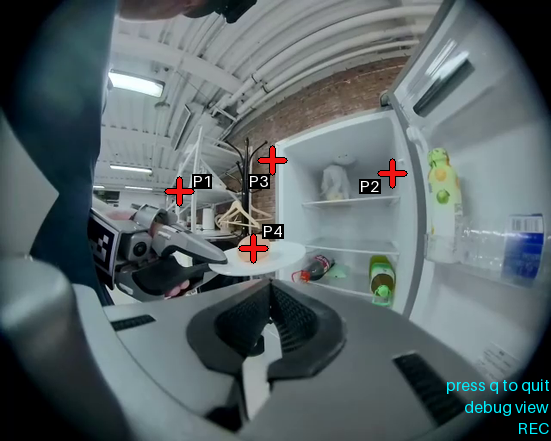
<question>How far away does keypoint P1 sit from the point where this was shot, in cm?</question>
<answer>164.4 centimetres</answer>
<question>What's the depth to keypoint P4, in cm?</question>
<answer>18.8 centimetres</answer>
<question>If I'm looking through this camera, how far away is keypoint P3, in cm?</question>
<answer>132.7 centimetres</answer>
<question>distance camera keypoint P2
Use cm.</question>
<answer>45.1 centimetres</answer>
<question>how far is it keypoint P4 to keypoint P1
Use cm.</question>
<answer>205.1 centimetres</answer>
